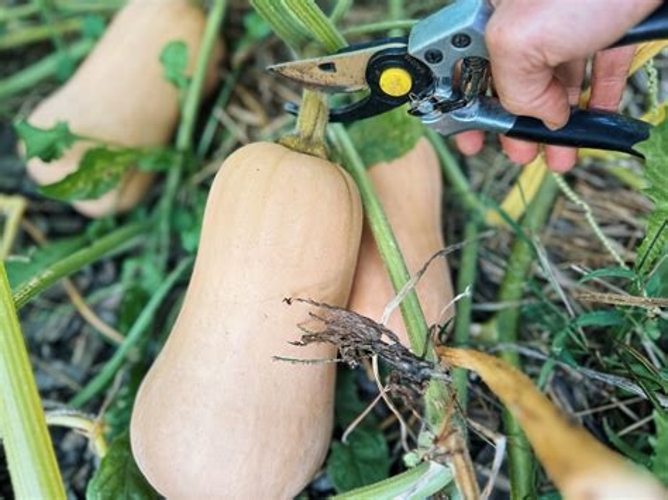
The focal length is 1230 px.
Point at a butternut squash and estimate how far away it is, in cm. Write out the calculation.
Location: (412, 235)
Edges: (402, 342), (419, 140)
Size in the image = sqrt((419 - 402)**2 + (342 - 140)**2) = 203 px
Actual size ~ 12.2 cm
Distance from the camera = focal length * actual size / size in the image = 1230 * 12.2 / 203 = 73.9 cm
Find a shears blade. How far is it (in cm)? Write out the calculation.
Location: (334, 68)
Edges: (269, 69), (405, 45)
Size in the image = sqrt((405 - 269)**2 + (69 - 45)**2) = 138 px
Actual size ~ 7.5 cm
Distance from the camera = focal length * actual size / size in the image = 1230 * 7.5 / 138 = 66.8 cm
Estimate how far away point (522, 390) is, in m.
0.545
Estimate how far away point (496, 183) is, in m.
0.831
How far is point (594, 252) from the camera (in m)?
0.790
